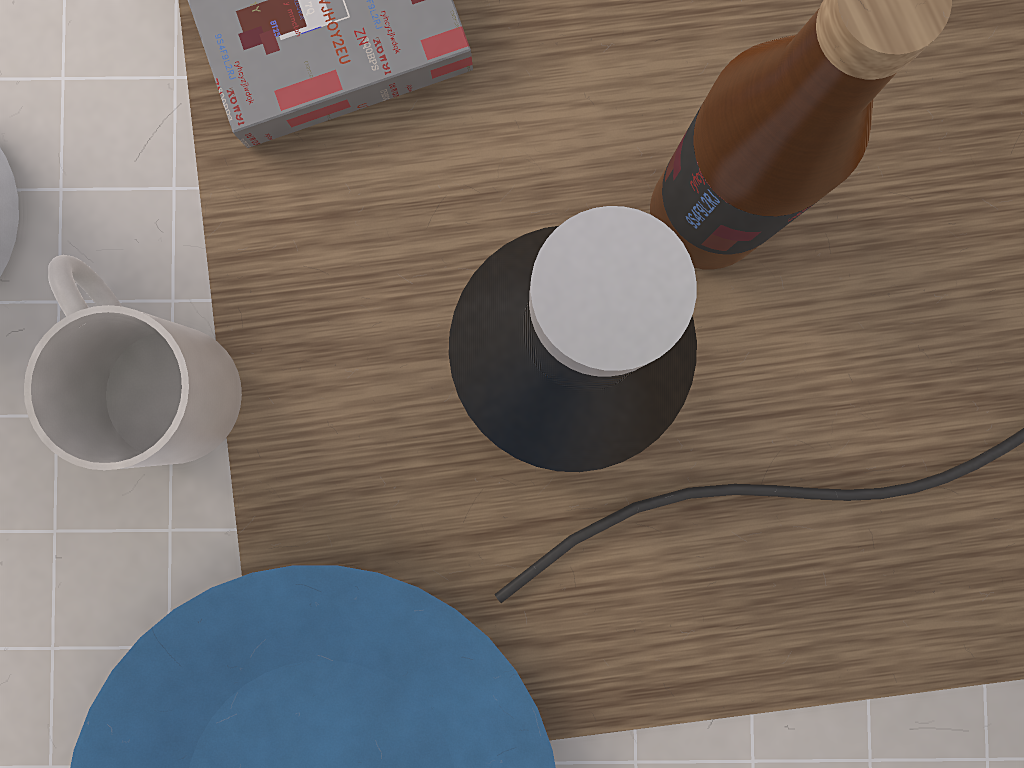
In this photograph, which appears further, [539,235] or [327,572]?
[327,572]

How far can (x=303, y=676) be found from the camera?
1.492 ft

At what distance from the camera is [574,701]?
45.8 centimetres

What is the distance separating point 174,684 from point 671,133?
37.0 centimetres

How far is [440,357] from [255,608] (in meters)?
0.152

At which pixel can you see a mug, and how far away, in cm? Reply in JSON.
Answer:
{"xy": [125, 381], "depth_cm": 46.3}

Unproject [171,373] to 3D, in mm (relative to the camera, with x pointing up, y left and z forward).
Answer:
(5, 172, 463)

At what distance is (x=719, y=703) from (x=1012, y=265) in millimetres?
268

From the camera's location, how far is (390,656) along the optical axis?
452 millimetres

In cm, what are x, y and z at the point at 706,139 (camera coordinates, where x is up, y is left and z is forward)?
(8.9, -7.1, 33.5)

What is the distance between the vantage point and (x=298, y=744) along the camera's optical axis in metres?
0.453

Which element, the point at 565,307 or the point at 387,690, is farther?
the point at 387,690

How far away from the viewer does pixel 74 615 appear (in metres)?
0.462

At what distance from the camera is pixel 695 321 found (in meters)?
0.468

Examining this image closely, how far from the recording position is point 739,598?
0.460 meters

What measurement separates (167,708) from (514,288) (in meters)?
0.321

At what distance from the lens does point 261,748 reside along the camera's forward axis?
1.485 feet
